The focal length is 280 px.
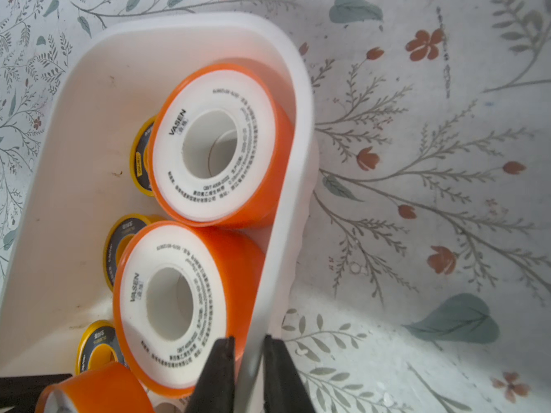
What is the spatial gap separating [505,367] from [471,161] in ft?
0.27

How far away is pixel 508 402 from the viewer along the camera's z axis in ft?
0.41

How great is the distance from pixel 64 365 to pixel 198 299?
14.5 centimetres

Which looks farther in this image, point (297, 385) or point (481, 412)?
point (481, 412)

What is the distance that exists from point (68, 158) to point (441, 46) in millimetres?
217

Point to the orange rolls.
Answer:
[175,127]

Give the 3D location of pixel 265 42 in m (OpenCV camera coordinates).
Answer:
(-0.005, -0.062, 0.110)

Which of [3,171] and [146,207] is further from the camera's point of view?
[3,171]

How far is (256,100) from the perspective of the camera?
0.394 feet

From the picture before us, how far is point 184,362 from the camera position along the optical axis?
0.12 metres

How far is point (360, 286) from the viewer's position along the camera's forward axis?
0.482 feet

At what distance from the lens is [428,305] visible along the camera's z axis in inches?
5.36

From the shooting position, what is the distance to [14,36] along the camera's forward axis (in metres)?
0.32

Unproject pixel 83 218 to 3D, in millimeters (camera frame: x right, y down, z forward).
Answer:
(-131, 7, 175)

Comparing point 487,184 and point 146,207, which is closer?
point 487,184

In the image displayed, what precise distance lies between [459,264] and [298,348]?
3.41 inches

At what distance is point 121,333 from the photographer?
135 millimetres

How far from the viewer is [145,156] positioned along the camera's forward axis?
182 millimetres
